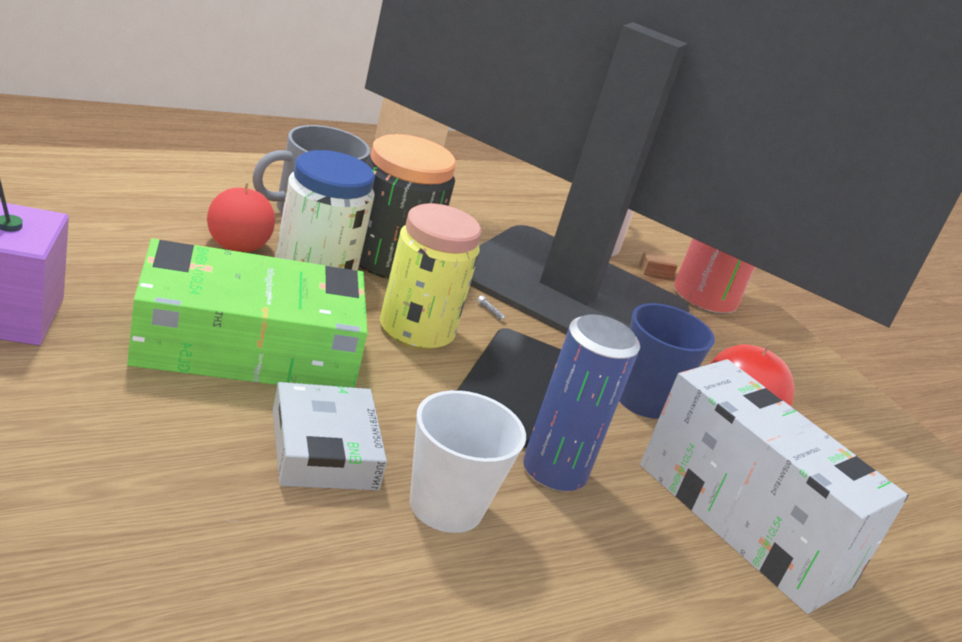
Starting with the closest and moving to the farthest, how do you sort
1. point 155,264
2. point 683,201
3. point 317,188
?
point 155,264, point 317,188, point 683,201

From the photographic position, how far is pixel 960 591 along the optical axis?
32.70 inches

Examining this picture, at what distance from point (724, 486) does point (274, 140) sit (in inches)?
116.39

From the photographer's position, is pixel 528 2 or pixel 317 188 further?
pixel 528 2

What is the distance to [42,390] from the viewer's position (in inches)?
29.77

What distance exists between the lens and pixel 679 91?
37.95 inches

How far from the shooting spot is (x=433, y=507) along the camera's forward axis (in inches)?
28.58

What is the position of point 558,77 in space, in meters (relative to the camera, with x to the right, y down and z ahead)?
(0.075, -0.235, 1.016)

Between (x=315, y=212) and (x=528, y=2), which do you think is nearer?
(x=315, y=212)

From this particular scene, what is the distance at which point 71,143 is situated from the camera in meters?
3.139

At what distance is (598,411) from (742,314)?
0.444 metres

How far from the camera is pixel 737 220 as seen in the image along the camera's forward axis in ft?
3.212

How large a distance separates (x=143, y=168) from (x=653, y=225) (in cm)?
60.3

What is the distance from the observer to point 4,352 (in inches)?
30.74

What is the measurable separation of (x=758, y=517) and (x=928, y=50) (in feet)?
1.325

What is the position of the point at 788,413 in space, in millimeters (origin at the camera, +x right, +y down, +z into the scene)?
(236, 71, 808)

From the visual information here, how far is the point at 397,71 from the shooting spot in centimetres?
110.0

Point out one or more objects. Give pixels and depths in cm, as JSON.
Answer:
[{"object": "box", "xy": [247, 317], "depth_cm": 79.5}, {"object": "block", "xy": [657, 265], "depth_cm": 117.2}]
